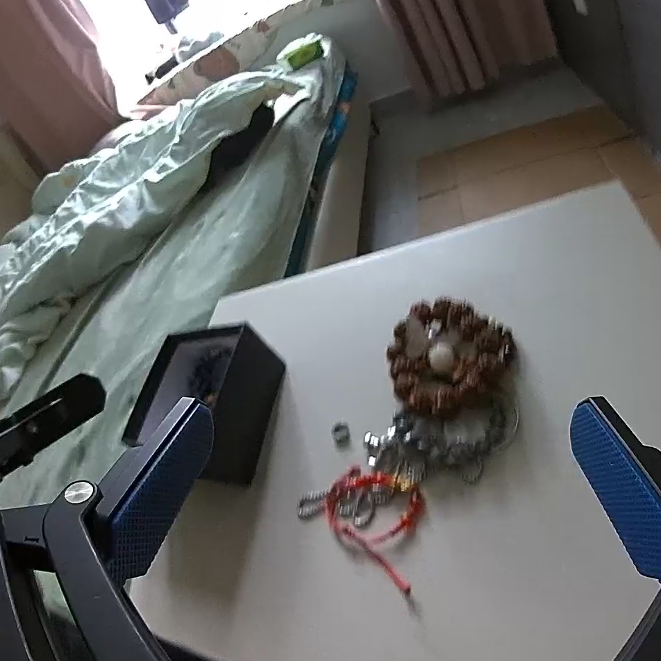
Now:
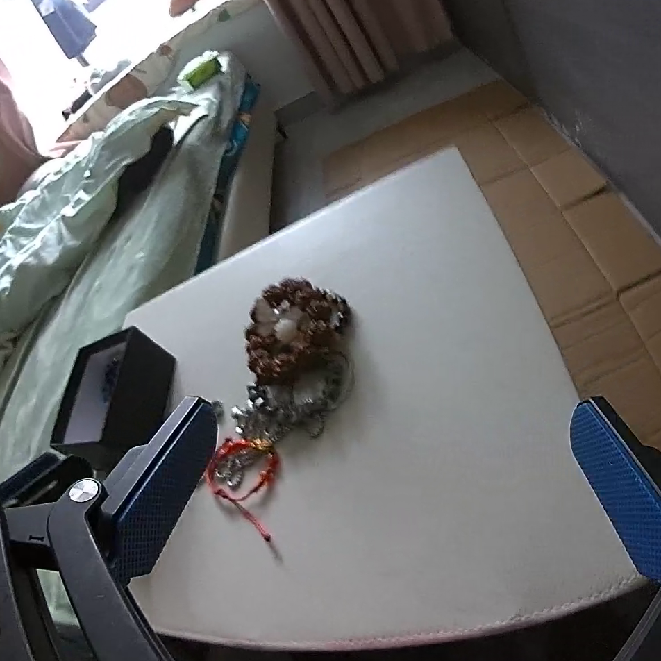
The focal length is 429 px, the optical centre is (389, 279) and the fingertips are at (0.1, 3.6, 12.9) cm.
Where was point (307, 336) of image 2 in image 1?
[477, 371]
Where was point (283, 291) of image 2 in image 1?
[436, 311]
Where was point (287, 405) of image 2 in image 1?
[437, 442]
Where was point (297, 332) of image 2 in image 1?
[455, 362]
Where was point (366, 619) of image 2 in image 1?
out of view
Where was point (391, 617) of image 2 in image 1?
out of view
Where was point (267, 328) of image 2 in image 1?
[416, 350]
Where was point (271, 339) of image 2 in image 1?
[420, 364]
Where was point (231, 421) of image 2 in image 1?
[361, 450]
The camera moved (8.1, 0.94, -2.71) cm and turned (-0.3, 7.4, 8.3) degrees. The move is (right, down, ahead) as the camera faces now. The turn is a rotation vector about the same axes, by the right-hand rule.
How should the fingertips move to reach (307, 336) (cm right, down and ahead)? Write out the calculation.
In image 1: (477, 371)
Lens distortion: small
With the camera's turn undone = (477, 371) rotated by (0.3, -7.4, -8.3) degrees = (432, 357)
Parallax in x = 432 − 307 = 125 px
Pixels from centre = 432 − 389 = 43 px
Depth = (focal length × move right − pixels from centre × move ahead) ÷ parallax = (429 × 8.1 − 43 × (-2.71)) ÷ 125 = (3474.9 − (-116.53)) ÷ 125 = 3591.43 ÷ 125 = 28.7 cm
Right of the camera = (x − centre x) × depth ÷ focal length = (307 − 389) × 28.7 ÷ 429 = -5.5 cm
Down from the camera = (y − centre y) × depth ÷ focal length = (336 − 279) × 28.7 ÷ 429 = 3.8 cm
From the fingertips = (right, down, depth) − fingertips = (-5.5, 3.8, 28.7) − (0.1, 3.6, 12.9) = (-5.6, 0.2, 15.8) cm
Between the fingers? no
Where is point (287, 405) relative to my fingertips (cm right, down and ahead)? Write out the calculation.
In image 1: (437, 442)
Lens distortion: too large to triangulate
Estimated depth ≈ 26.9 cm
Right of the camera ≈ -6.7 cm
Down from the camera ≈ 8.3 cm
From the fingertips = (right, down, depth) − fingertips = (-6.7, 8.3, 26.9) − (0.1, 3.6, 12.9) = (-6.8, 4.7, 14.0) cm
Between the fingers? no
